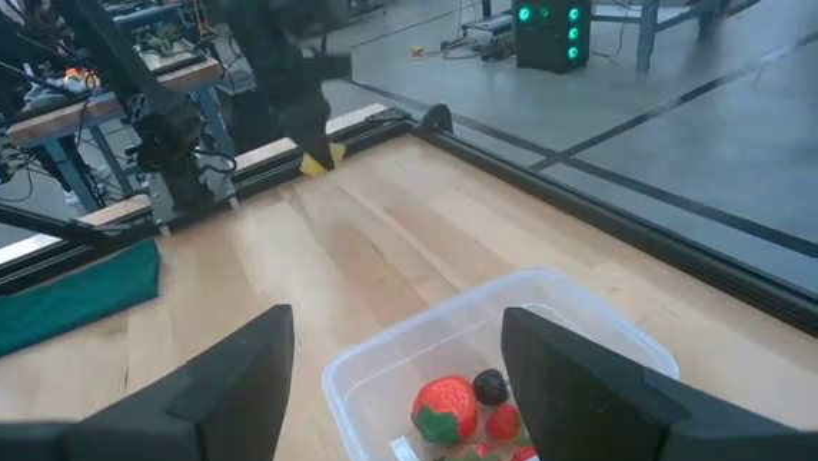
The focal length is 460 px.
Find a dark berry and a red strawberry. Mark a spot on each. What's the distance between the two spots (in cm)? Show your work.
Dark berry: at (489, 384), depth ≈ 33.5 cm
Red strawberry: at (444, 410), depth ≈ 30.2 cm
Difference in the image plane ≈ 4.0 cm
Depth difference = 33.5 - 30.2 = 3.3 cm
Total distance = sqrt(difference in the image plane^2 + depth difference^2) = sqrt(4.0^2 + 3.3^2) = 5.2 cm
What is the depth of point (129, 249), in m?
0.650
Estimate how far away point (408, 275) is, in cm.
48.4
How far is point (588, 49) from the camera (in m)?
3.161
